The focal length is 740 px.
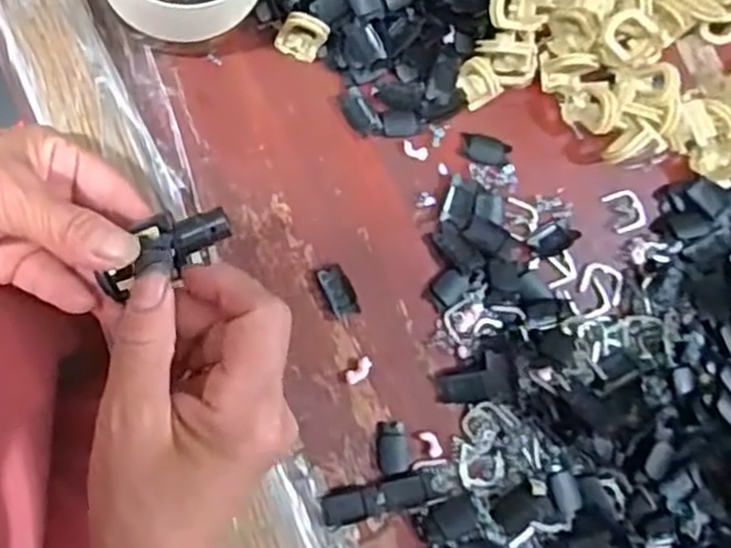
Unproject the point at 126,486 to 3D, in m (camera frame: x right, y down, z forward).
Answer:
(-0.079, 0.068, 0.244)

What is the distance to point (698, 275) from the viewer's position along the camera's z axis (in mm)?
388

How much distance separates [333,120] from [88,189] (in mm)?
129

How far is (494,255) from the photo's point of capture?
1.206 feet

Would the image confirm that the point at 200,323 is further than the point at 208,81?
No

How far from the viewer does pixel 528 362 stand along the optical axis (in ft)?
1.200

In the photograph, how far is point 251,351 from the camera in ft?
0.810

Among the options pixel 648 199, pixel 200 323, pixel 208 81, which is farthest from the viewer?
pixel 648 199

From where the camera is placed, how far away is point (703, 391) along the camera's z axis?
0.373 m

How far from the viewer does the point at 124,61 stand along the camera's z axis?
1.071 feet

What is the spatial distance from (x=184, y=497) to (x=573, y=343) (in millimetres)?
202

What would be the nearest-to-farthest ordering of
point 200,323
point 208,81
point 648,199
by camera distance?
point 200,323 < point 208,81 < point 648,199

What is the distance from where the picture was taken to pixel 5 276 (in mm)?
281

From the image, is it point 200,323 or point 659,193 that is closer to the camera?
point 200,323

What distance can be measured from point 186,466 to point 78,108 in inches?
6.53

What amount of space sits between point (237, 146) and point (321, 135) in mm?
41

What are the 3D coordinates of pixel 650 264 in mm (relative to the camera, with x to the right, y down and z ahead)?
(128, -9, 389)

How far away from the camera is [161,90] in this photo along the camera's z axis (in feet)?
1.099

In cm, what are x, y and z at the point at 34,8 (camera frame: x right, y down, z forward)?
(-15.3, -12.2, 30.5)

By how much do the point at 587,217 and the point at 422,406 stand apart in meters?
0.121

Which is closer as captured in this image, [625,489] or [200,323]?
[200,323]

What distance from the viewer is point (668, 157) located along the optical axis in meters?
0.394

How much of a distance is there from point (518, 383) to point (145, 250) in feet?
0.620
